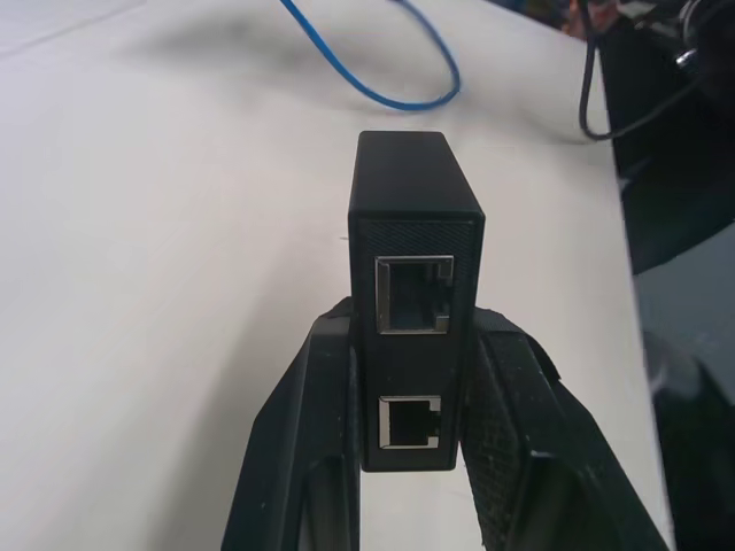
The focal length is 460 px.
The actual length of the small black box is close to 7.3 cm.
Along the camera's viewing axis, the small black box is 7.1 cm out.
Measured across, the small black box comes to 1.9 cm.
